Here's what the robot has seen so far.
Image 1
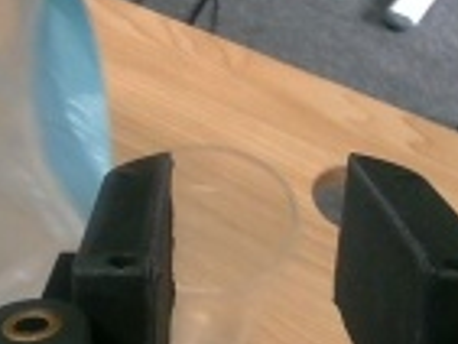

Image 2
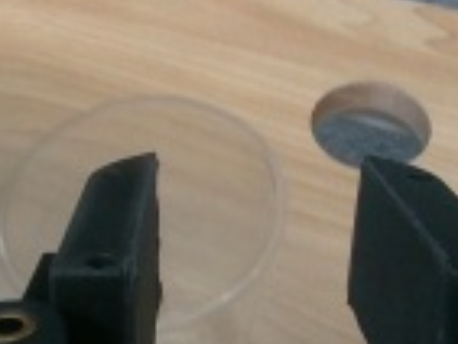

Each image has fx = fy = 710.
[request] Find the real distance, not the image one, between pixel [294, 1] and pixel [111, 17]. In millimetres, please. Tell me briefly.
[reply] The distance is about 92 mm.
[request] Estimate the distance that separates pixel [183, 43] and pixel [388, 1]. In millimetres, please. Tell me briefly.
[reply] About 104 mm.
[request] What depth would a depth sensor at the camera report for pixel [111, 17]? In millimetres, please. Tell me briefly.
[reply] 356 mm.
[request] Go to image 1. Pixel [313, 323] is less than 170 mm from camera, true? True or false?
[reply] False
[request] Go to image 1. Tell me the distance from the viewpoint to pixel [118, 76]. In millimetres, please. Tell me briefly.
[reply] Approximately 450 mm.
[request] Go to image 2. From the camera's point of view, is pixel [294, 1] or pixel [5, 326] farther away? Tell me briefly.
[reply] Pixel [294, 1] is further.
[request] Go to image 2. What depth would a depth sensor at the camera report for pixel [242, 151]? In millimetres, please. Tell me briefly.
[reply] It's 187 mm away.
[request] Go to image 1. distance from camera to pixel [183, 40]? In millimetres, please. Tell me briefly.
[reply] Depth: 481 mm.
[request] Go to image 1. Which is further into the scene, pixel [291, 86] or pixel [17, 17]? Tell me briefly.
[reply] Pixel [291, 86], it's more distant.
